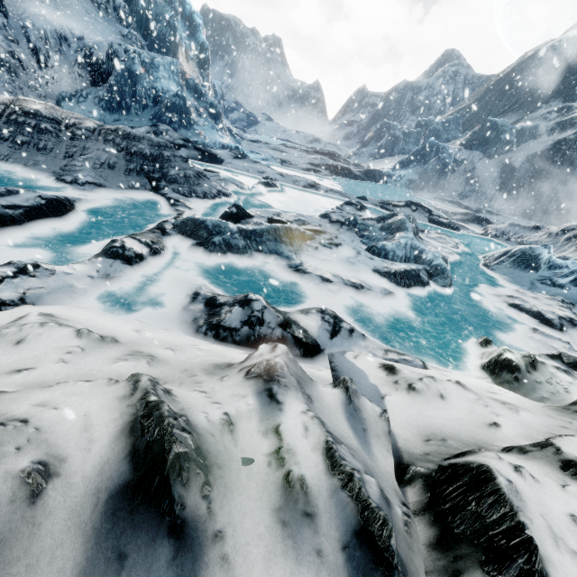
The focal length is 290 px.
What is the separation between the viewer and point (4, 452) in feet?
5.42

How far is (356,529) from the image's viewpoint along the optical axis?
192 centimetres

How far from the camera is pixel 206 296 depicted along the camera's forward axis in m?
5.12

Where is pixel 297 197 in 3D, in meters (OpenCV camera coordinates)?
(0.53, -5.05, 16.09)

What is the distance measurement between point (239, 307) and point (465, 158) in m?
44.3

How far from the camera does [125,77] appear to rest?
20.0 m

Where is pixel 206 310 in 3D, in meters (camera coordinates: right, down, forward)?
(-1.35, 0.37, 4.77)

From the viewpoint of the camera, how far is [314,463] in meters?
2.21

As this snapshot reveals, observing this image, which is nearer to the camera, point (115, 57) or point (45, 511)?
point (45, 511)

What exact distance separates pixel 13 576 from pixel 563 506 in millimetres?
3417

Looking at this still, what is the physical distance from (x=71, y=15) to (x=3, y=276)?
32.8 m

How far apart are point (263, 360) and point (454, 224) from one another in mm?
19206

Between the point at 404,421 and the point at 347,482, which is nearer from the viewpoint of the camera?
the point at 347,482

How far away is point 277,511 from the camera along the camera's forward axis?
1950 millimetres

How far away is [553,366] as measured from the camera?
17.7ft

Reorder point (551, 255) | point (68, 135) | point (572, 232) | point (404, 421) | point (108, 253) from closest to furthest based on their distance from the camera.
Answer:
1. point (404, 421)
2. point (108, 253)
3. point (68, 135)
4. point (551, 255)
5. point (572, 232)

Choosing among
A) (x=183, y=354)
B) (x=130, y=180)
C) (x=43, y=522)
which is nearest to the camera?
(x=43, y=522)

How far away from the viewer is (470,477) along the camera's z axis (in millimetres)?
2236

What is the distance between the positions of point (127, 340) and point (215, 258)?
11.5 ft

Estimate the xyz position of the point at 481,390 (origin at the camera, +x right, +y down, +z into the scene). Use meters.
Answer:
(3.06, 1.62, 4.57)

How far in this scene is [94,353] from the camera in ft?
9.96

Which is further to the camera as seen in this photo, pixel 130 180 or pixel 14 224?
pixel 130 180

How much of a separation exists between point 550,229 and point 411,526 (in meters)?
22.9
